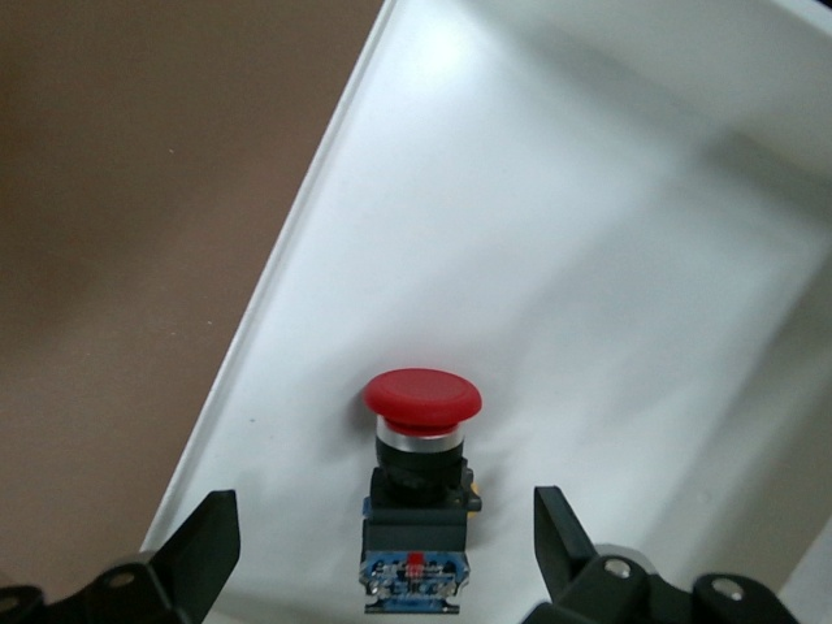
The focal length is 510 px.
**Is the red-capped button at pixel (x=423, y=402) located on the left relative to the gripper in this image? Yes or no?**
No

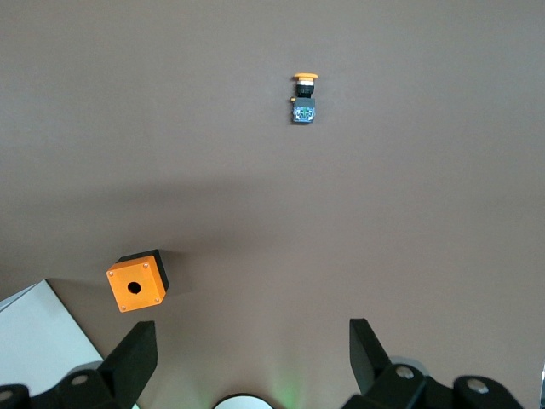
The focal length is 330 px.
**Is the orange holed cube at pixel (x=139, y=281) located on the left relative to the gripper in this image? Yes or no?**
Yes

